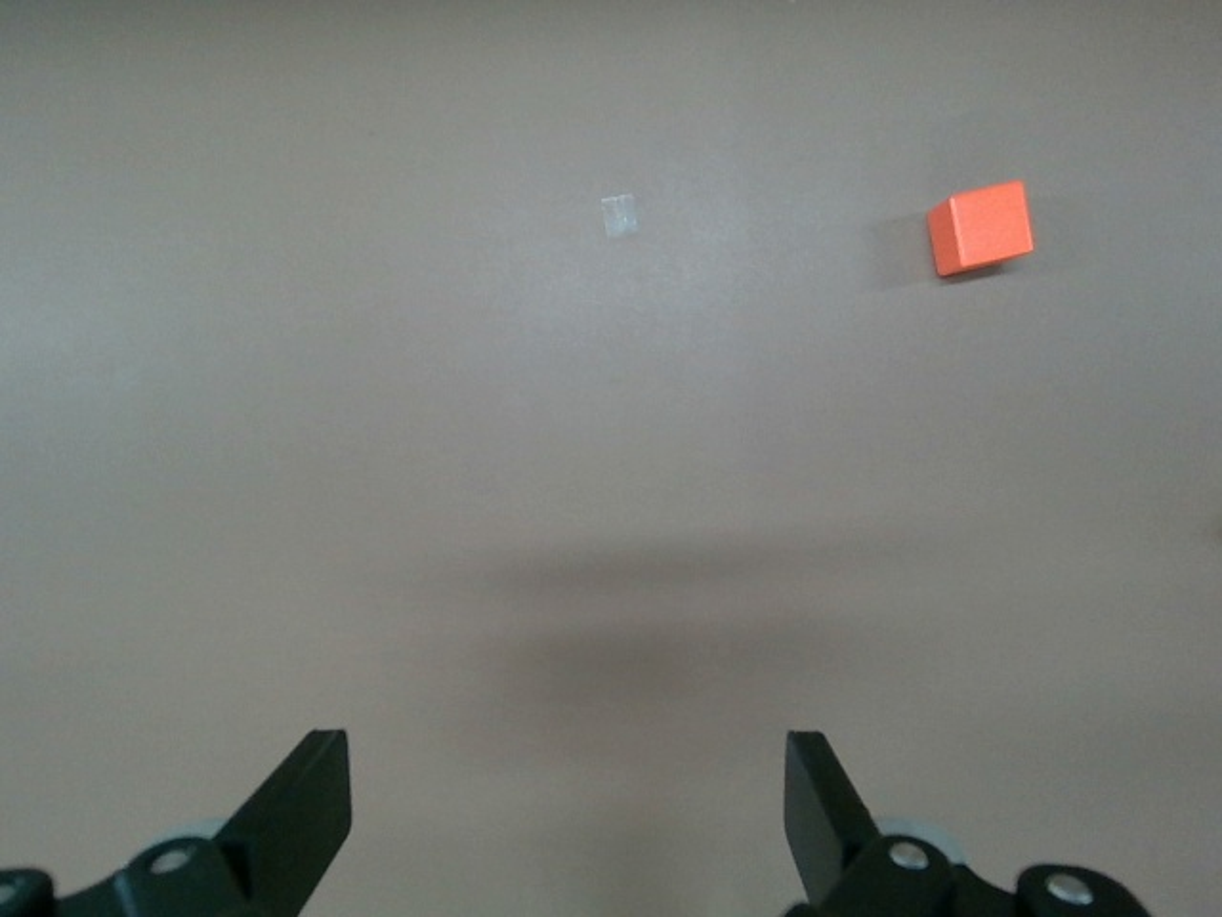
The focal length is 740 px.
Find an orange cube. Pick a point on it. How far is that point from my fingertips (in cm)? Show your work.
Where the fingertips would meet: pixel (570, 746), depth ≈ 16.4 cm
Orange cube: pixel (978, 228), depth ≈ 50.2 cm
Forward = object depth - fingertip depth = 50.2 - 16.4 = 33.8 cm
Right of the fingertips ≈ 25.7 cm
Down from the fingertips ≈ -22.5 cm
Total distance = √(forward² + right² + down²) = √(33.8² + 25.7² + (-22.5)²) = 48.1 cm
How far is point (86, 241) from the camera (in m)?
0.59
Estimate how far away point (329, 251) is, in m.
0.58
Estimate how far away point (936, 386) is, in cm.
55.6
